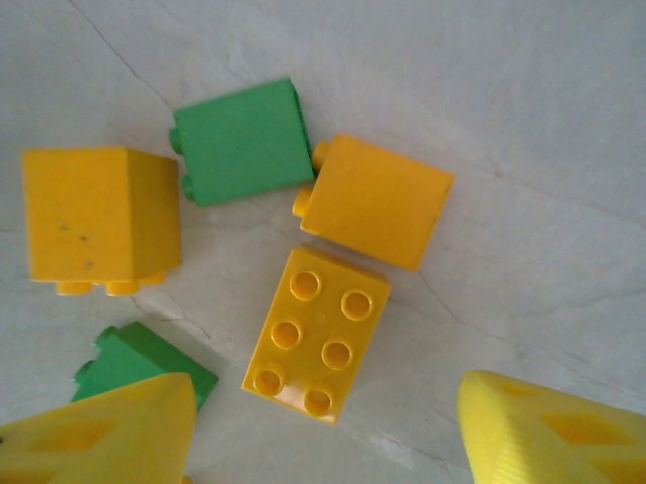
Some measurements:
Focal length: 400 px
<question>Camera's view: is leftward or rightward the way to push the green brick at (243,143) so it ends up touching the studded yellow brick at (102,204)?</question>
<answer>leftward</answer>
<question>Suppose the frame gets spun around a half turn. Would the studded yellow brick at (102,204) then be to the left or right of the green brick at (243,143)?</question>
<answer>right</answer>
